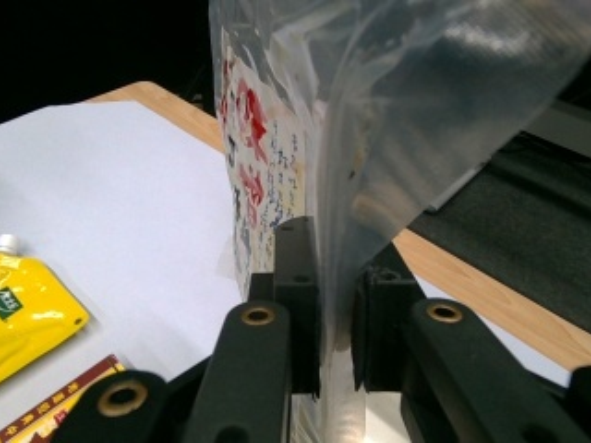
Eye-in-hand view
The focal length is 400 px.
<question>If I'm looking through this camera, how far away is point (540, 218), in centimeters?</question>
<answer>Somewhere near 155.3 centimeters.</answer>
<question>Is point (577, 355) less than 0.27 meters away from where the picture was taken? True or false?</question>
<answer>false</answer>
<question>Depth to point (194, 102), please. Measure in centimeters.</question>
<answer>I'd estimate 166.2 centimeters.</answer>
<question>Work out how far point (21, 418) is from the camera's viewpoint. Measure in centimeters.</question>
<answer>Point (21, 418) sits about 28.2 centimeters away.</answer>
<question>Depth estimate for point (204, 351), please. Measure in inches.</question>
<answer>14.0 inches or so.</answer>
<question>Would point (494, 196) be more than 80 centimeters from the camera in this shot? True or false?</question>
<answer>true</answer>
